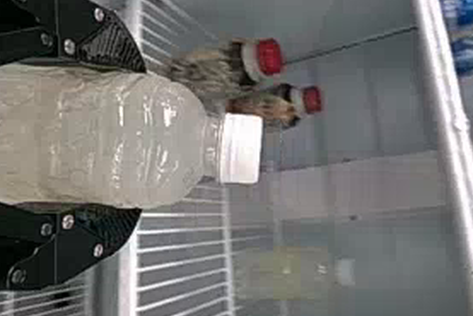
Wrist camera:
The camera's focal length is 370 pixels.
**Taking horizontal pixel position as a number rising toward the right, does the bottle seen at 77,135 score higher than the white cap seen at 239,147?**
no

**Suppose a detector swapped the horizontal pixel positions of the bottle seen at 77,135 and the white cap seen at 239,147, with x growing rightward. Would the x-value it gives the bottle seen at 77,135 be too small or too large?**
too large

